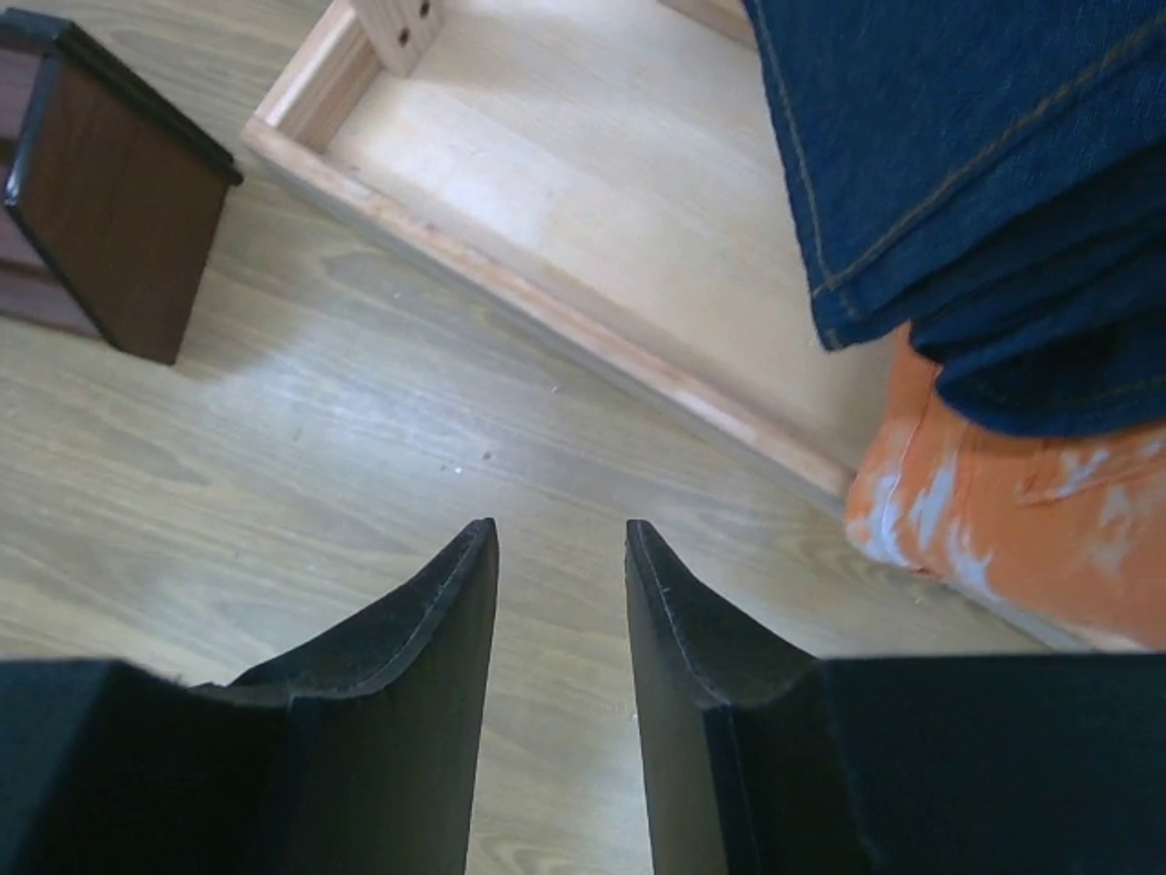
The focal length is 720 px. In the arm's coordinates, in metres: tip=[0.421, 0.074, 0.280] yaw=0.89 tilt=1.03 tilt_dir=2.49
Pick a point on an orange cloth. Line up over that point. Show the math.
Orange cloth: pixel (1050, 527)
Where the gripper would land: (597, 547)
Error right in the picture ≈ 0.133 m
Error up in the picture ≈ 0.002 m
Picture right, in the arm's axes = (cos(yaw), sin(yaw)) = (cos(0.89), sin(0.89)) = (0.629, 0.777)
Picture up, in the arm's axes = (-sin(yaw), cos(yaw)) = (-0.777, 0.629)
Move = error right × picture right + error up × picture up = 0.133 × (0.629, 0.777) + 0.002 × (-0.777, 0.629) = (0.082, 0.105) m
Goal = tip + move = (0.421, 0.074) + (0.082, 0.105) = (0.503, 0.179) m
Distance to move = √(0.082² + 0.105²) = 0.133 m
Already lined up (within 0.02 m)? 0.133 ≥ 0.02, so no
